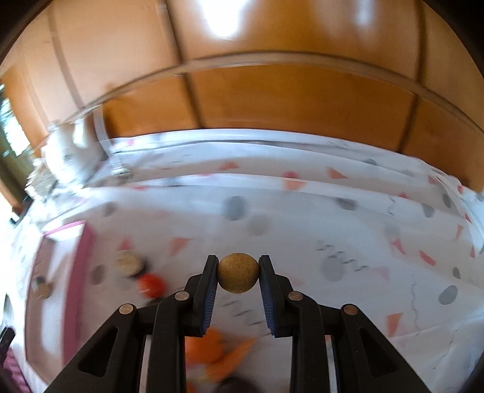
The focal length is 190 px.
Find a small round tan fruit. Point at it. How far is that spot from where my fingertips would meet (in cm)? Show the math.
Where the fingertips would meet: at (239, 262), depth ≈ 12.9 cm
Small round tan fruit: at (237, 272), depth ≈ 10.3 cm
Ahead = object depth - fingertip depth = 10.3 - 12.9 = -2.6 cm
Right of the fingertips ≈ -0.1 cm
Down from the fingertips ≈ -0.1 cm
Distance = √(ahead² + right² + down²) = √((-2.6)² + (-0.1)² + (-0.1)²) = 2.6 cm
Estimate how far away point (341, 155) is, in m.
0.254
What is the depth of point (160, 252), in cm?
21.2
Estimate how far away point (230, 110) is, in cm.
28.9
